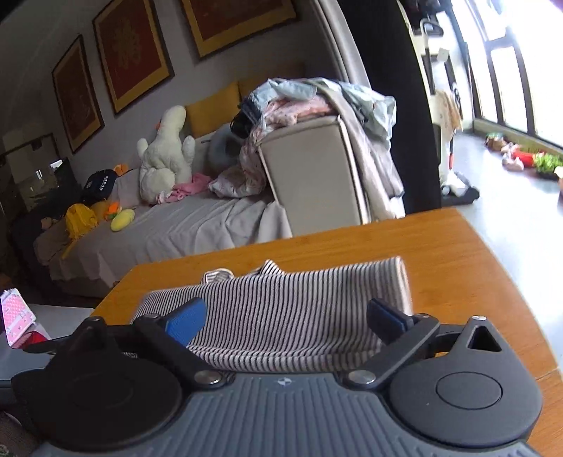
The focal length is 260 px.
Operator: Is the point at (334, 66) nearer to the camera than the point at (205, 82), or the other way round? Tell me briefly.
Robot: the point at (334, 66)
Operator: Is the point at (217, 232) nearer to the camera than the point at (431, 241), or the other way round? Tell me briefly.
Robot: the point at (431, 241)
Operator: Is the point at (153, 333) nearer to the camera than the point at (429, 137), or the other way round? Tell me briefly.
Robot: the point at (153, 333)
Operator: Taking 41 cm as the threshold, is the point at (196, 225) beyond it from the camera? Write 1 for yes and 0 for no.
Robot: 1
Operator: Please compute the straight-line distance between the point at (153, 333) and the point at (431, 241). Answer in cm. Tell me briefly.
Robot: About 28.9 cm.
